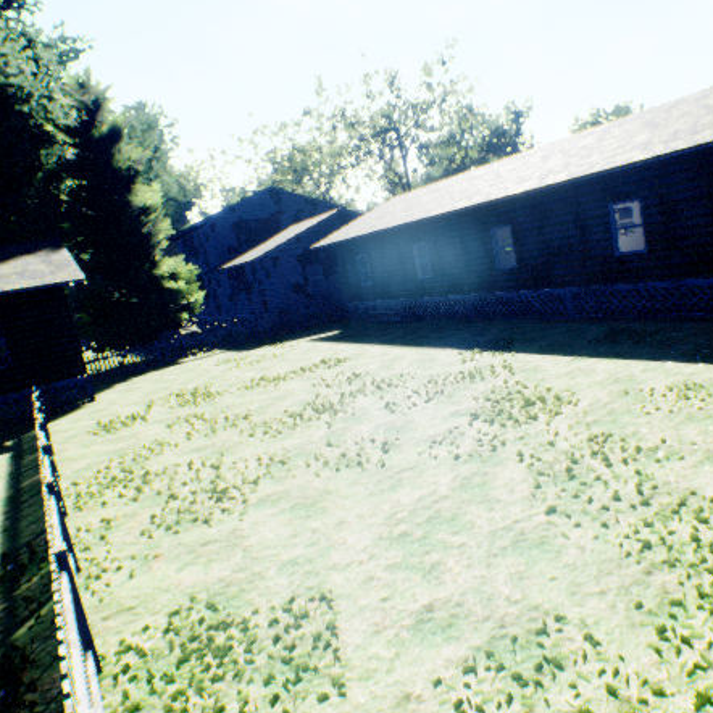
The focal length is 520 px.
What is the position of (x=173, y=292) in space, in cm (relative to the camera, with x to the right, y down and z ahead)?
(-981, -358, 2935)

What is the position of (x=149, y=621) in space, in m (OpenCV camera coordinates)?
(-2.13, 2.77, 5.89)

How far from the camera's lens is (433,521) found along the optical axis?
252 inches

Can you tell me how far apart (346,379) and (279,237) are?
2200 cm

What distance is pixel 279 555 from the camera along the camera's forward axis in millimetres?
6535

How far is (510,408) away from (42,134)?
107 feet

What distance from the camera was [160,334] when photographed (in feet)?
104

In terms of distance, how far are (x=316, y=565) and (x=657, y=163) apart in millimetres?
13613

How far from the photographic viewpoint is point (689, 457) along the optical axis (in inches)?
251

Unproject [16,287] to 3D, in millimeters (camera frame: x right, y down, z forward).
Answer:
(-10942, -2317, 18114)

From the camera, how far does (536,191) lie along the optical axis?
15.4 meters

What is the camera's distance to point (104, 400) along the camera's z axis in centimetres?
2046

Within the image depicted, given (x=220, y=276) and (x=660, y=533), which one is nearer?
(x=660, y=533)

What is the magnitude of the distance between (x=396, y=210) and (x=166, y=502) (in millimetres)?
20269

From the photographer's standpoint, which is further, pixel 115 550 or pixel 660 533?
pixel 115 550

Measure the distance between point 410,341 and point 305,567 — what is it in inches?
543

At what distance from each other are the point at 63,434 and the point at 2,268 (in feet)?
26.3

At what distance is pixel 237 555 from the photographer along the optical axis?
6.79 metres

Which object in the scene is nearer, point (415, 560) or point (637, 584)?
point (637, 584)

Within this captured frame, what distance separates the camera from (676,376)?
30.6ft

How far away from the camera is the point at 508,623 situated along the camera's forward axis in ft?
14.7

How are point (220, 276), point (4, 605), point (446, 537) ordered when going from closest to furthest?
point (446, 537) → point (4, 605) → point (220, 276)

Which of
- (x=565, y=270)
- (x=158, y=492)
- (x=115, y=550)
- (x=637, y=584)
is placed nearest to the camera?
(x=637, y=584)
